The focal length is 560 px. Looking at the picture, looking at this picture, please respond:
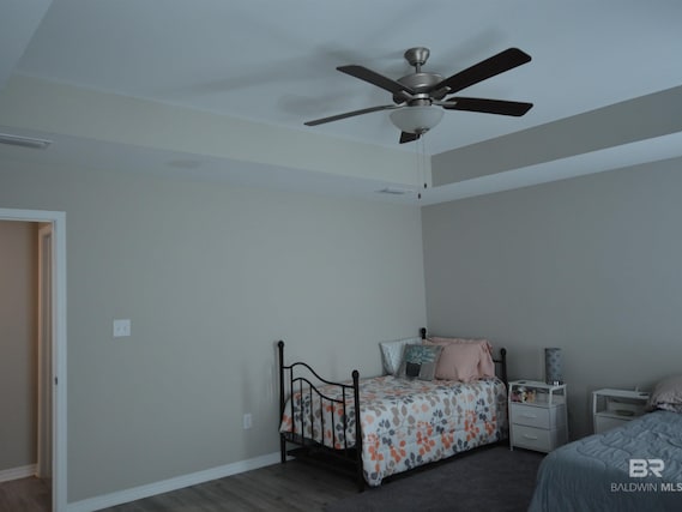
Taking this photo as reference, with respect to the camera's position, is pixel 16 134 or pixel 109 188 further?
pixel 109 188

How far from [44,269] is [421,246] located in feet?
11.7

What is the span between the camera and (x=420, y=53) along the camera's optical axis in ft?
9.28

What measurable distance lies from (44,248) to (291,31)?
3.05 metres

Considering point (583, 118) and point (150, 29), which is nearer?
point (150, 29)

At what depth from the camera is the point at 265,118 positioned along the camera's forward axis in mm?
3804

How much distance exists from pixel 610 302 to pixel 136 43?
3.89m

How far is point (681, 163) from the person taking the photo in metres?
4.13

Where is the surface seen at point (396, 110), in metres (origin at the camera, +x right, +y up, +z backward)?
(0.27, 0.72, -2.79)

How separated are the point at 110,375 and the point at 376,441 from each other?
1.89 meters

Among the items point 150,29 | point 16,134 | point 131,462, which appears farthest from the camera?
point 131,462

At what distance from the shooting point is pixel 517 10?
8.19 ft

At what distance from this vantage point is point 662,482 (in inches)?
100

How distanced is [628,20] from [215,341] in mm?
3337

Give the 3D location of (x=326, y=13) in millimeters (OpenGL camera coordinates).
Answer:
(-63, 1056, -2435)

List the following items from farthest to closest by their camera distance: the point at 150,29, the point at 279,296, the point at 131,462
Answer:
the point at 279,296, the point at 131,462, the point at 150,29

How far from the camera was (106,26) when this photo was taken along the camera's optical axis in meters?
2.46

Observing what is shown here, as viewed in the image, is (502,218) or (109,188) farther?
(502,218)

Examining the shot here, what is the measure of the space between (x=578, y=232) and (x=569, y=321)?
76 centimetres

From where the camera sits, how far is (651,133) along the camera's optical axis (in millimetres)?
3621

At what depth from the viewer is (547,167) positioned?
434cm

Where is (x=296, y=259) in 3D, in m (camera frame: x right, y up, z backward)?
(-0.39, -0.03, -4.85)

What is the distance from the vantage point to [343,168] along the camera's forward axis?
4330mm
